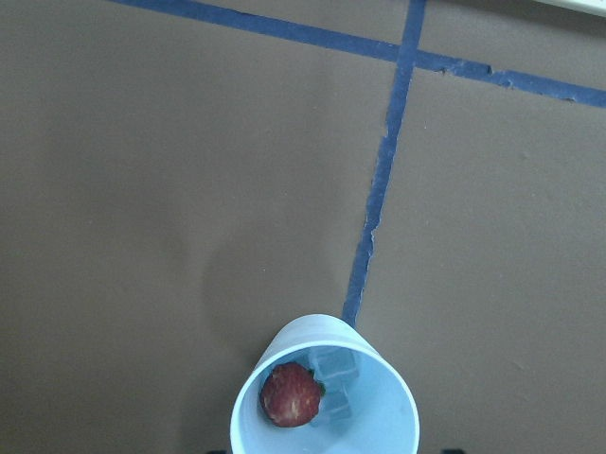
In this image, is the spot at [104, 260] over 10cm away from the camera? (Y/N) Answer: Y
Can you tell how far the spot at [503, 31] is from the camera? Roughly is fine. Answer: ~25cm
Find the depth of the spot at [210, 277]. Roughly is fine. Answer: ~25cm
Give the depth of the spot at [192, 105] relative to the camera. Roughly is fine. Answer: ~25cm
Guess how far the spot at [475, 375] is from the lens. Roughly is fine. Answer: ~26cm
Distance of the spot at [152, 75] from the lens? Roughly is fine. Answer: ~25cm
